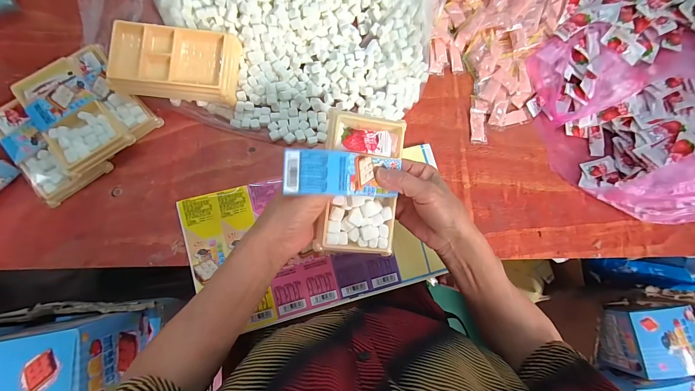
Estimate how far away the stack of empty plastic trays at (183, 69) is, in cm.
36.6
